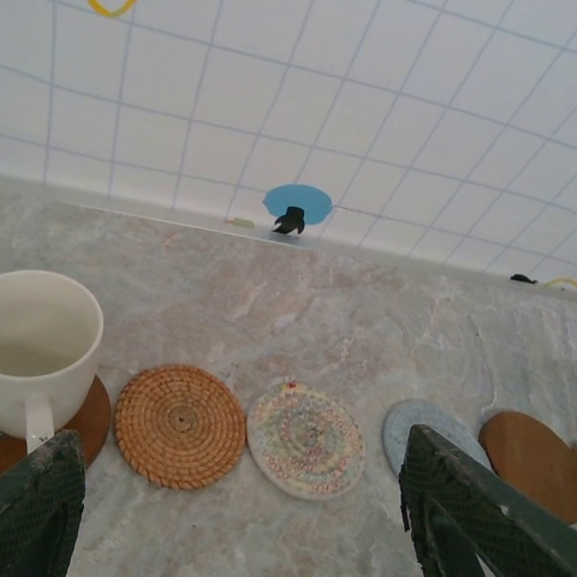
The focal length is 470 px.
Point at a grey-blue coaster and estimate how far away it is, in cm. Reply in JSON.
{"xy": [415, 411], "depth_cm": 45.3}
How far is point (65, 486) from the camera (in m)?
0.09
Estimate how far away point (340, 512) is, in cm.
36.9
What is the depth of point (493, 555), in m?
0.06
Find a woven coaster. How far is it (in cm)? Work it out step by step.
Location: (180, 426)
Edges: (116, 427), (244, 427)
Apparent span = 244 - 116 = 128 px
True span ≈ 10.4 cm
Distance from the camera = focal length × true span / apparent span = 470 × 10.4 / 128 = 38.2 cm
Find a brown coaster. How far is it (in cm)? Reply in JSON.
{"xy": [528, 453], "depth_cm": 45.0}
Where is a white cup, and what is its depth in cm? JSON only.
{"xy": [28, 327], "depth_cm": 31.8}
